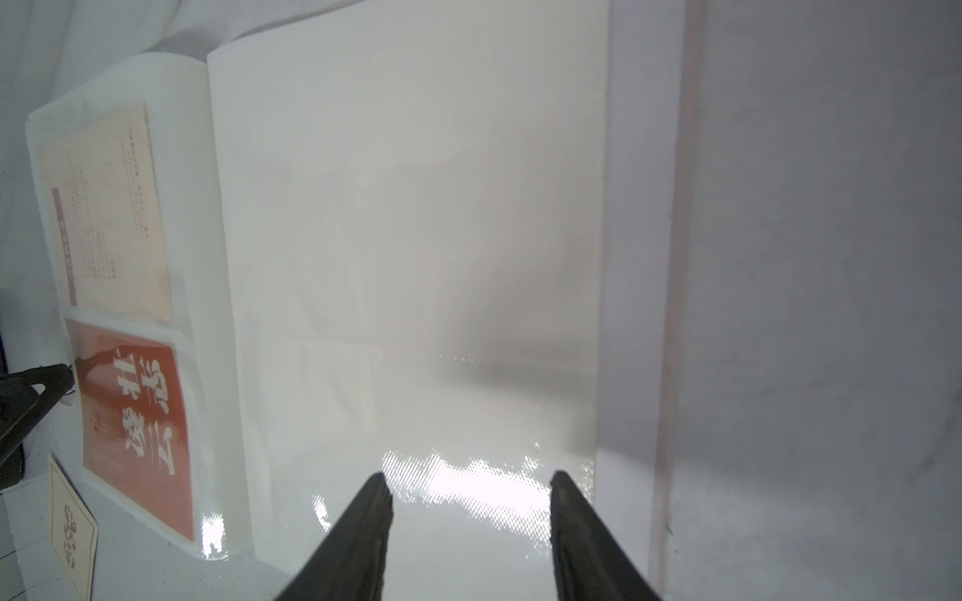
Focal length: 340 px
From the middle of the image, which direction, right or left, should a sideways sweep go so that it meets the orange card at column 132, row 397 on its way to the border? left
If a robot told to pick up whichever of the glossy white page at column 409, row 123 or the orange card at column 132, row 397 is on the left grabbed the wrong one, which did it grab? the glossy white page
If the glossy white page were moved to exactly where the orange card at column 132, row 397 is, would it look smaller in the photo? yes
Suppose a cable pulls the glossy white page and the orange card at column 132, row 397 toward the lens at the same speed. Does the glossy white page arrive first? yes
